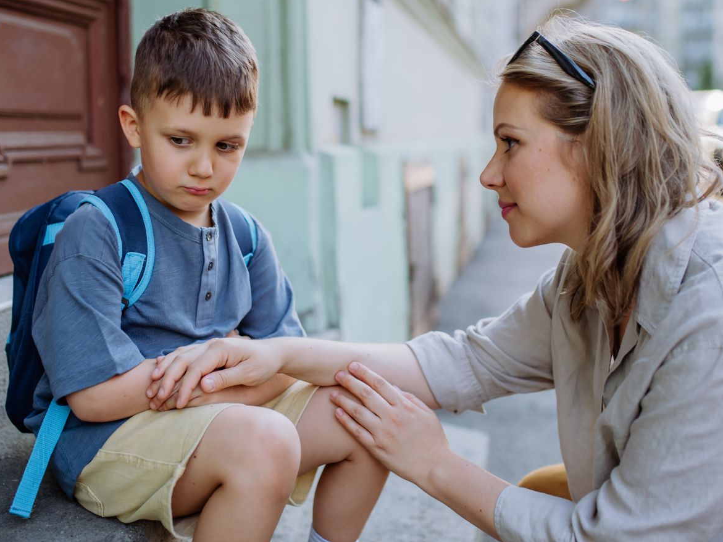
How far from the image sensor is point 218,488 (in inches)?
57.6

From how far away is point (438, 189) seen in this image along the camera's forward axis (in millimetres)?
5986

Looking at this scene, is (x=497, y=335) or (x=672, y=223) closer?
(x=672, y=223)

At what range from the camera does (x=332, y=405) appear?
175 centimetres

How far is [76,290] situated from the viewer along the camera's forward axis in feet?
4.77

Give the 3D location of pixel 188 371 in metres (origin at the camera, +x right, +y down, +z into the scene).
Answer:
(-0.34, 0.19, 1.53)

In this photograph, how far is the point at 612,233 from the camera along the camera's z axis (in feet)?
4.70

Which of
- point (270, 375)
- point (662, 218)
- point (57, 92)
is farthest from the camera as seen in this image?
point (57, 92)

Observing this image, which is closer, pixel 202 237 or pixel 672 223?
pixel 672 223

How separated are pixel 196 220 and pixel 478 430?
219cm

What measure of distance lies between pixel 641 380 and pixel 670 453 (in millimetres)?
141

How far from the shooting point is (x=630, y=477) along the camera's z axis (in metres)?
1.31

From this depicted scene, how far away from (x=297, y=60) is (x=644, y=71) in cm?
177

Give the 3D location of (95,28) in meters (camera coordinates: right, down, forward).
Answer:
(-0.95, -0.87, 2.80)

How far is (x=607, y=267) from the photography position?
1463mm

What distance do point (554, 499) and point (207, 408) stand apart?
2.23 feet

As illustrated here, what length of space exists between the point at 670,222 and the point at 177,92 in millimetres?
993

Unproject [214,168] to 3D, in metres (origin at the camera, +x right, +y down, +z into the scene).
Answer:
(-0.31, -0.21, 1.63)

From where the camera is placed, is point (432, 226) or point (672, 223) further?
point (432, 226)

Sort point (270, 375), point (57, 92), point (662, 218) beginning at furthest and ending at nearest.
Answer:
point (57, 92) → point (270, 375) → point (662, 218)

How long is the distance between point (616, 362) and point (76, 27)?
2.17m

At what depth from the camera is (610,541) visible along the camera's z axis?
1297mm

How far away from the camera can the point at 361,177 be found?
136 inches
